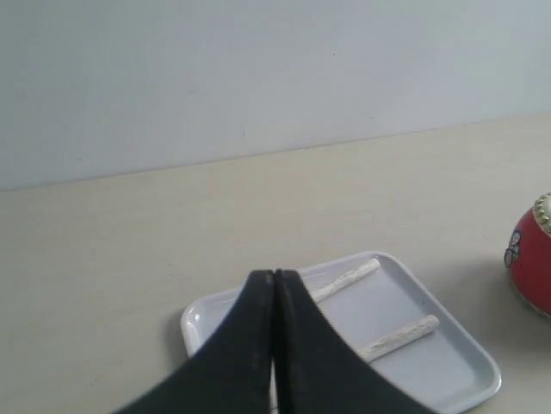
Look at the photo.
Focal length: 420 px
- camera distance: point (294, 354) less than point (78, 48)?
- yes
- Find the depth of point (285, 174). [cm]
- The camera is 68.1 centimeters from point (285, 174).
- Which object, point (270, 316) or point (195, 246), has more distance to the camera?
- It would be point (195, 246).
